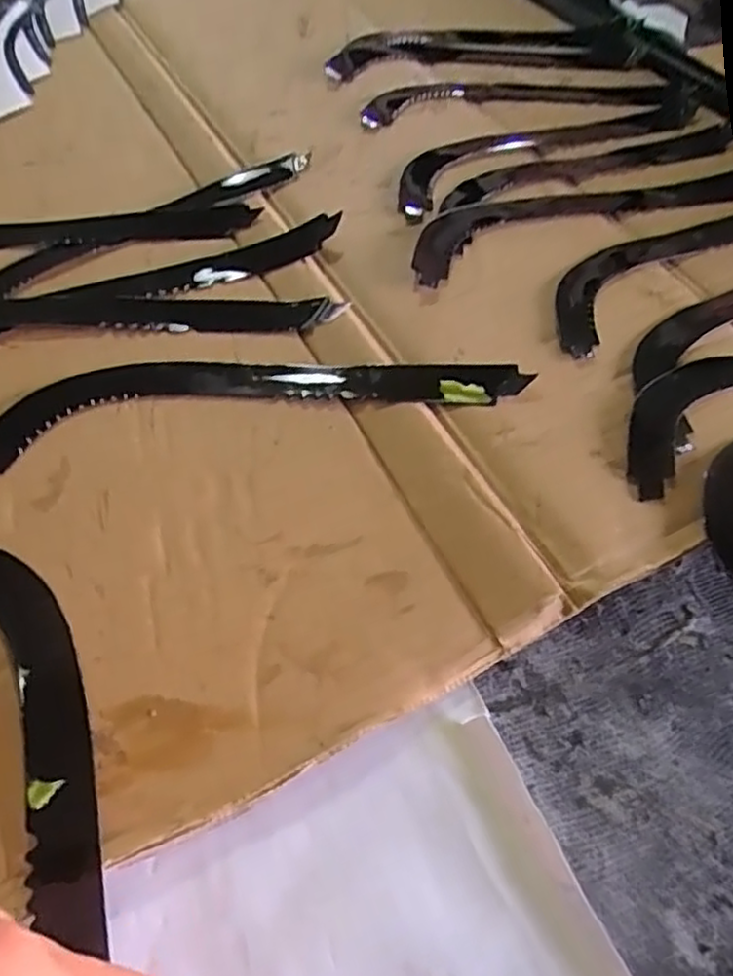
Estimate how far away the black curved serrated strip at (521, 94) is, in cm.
43.2
